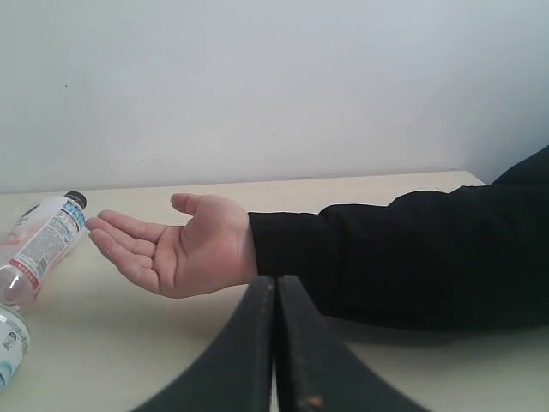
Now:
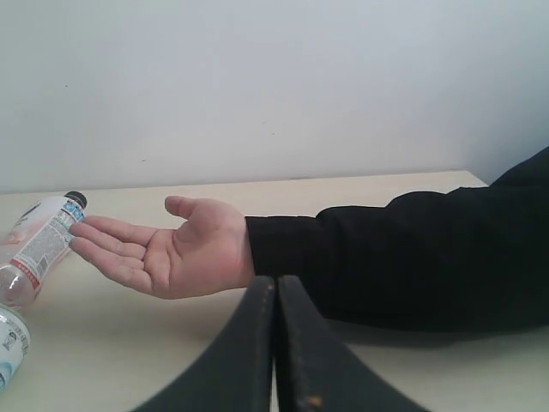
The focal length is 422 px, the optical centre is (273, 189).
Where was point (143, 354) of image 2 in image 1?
[144, 354]
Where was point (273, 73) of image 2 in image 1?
[273, 73]
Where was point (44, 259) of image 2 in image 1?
[43, 259]
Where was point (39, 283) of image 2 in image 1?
[38, 283]
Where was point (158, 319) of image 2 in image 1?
[158, 319]
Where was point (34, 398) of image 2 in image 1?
[35, 398]
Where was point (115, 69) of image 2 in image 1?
[115, 68]
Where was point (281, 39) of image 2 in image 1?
[281, 39]
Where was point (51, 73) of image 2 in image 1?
[51, 73]
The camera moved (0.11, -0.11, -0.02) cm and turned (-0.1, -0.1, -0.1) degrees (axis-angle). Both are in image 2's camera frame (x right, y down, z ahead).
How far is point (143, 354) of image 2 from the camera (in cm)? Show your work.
Same point in image 1: (144, 354)
Lens distortion: small
With the camera's turn undone = (144, 354) rotated by (0.1, 0.1, 0.1) degrees = (145, 353)
Parallax in x = 145 - 143 = 2 px, too small to triangulate
Estimated depth: about 38.0 cm
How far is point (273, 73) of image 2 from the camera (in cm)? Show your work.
Same point in image 1: (273, 73)
Lens distortion: small
With the camera's turn undone = (273, 73) rotated by (0.1, 0.1, 0.1) degrees = (274, 72)
Parallax in x = 274 - 273 = 1 px, too small to triangulate
Estimated depth: about 63.2 cm
